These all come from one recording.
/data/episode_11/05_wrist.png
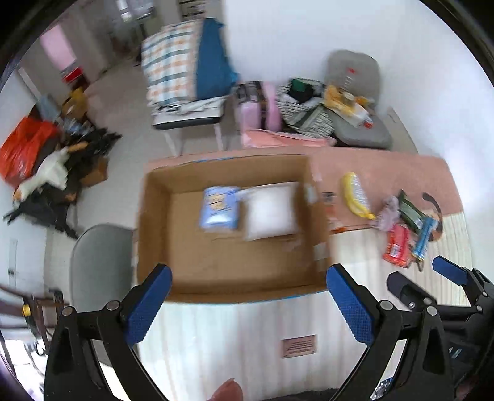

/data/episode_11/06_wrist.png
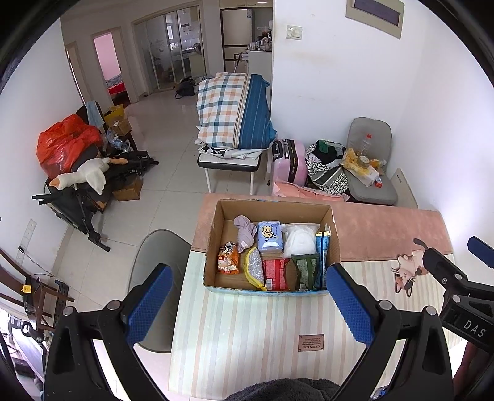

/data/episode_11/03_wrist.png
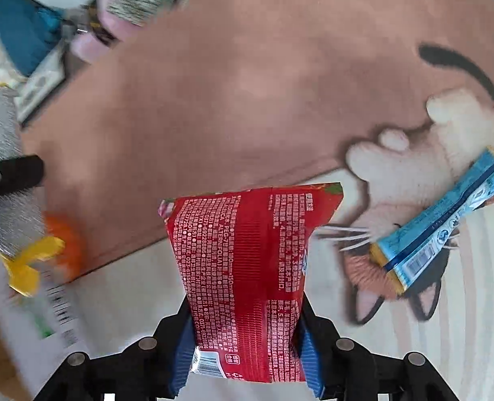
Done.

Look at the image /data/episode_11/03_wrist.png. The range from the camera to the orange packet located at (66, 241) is 7.6 in.
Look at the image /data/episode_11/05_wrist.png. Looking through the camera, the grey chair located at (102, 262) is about 13.4 in away.
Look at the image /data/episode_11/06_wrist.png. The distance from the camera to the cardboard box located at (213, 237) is 20.0 in.
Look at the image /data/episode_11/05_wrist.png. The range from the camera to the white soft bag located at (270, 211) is 14.5 in.
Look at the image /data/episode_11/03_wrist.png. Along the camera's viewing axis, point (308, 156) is 6.9 in out.
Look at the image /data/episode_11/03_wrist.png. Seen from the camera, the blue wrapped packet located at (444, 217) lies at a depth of 5.4 in.
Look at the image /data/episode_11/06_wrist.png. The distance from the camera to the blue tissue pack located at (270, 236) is 22.1 in.
